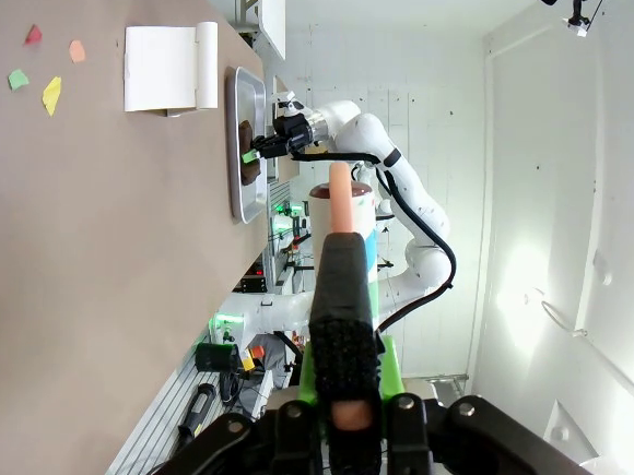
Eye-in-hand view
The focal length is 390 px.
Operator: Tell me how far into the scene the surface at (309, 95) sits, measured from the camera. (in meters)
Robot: roughly 4.27 metres
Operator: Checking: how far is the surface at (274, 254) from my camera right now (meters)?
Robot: roughly 2.45 metres
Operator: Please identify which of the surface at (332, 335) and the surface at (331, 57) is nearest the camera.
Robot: the surface at (332, 335)
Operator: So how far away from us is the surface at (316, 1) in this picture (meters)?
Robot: roughly 3.60 metres
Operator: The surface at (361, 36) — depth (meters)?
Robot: roughly 4.04 metres
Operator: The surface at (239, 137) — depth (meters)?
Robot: roughly 0.89 metres
